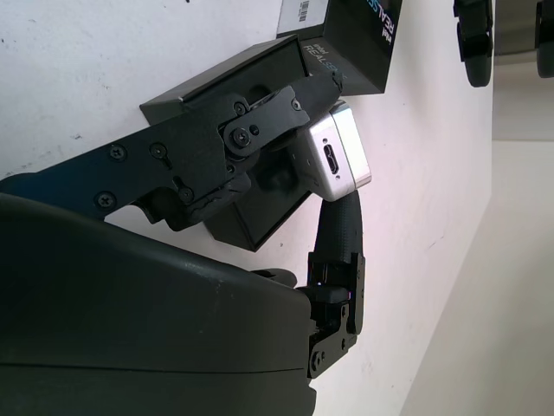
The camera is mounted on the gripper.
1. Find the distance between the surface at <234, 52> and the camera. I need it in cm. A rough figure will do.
Looks like 20 centimetres.
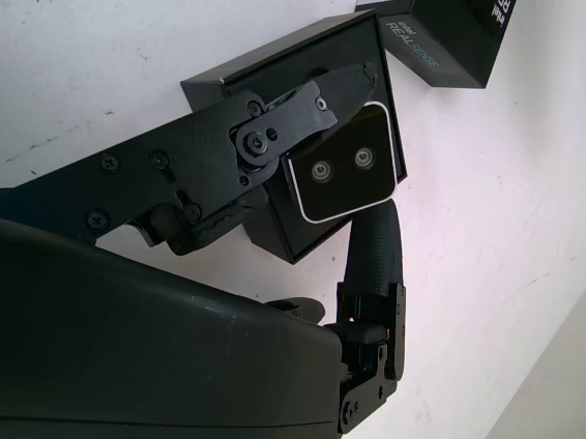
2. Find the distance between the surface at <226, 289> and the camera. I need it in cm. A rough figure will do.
Looks like 21 centimetres.
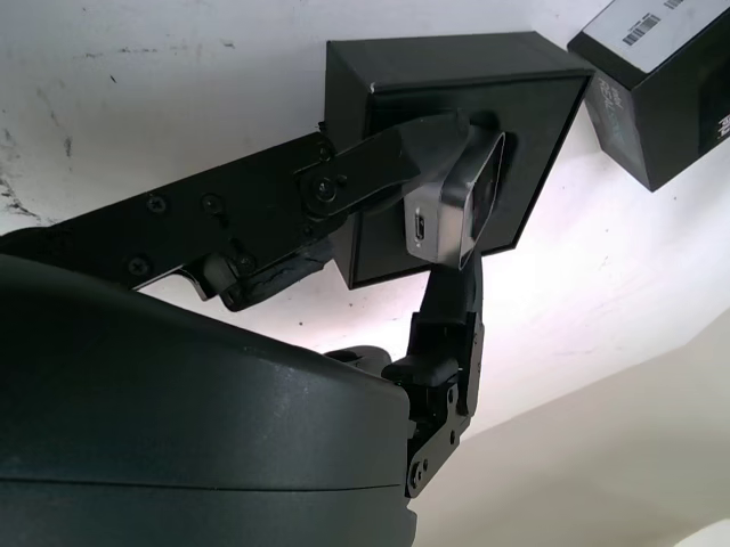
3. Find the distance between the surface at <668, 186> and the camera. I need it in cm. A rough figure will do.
Looks like 31 centimetres.
